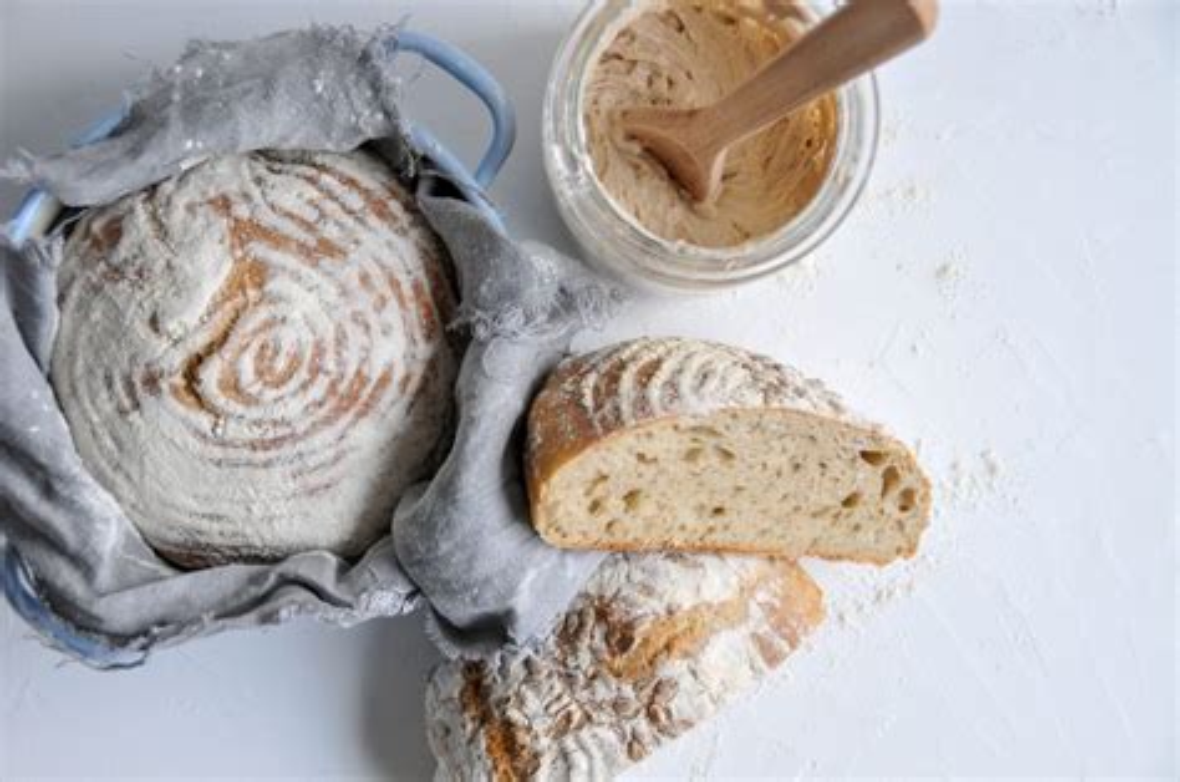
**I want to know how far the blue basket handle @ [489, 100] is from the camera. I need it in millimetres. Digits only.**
1183

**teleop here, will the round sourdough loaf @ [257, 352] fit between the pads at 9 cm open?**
no

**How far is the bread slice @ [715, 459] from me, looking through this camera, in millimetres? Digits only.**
1187

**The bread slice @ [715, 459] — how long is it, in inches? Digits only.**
7.9

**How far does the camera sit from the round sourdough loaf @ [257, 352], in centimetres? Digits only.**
115.2

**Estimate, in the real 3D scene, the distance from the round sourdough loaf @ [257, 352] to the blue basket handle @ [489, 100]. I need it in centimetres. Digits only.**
16.9

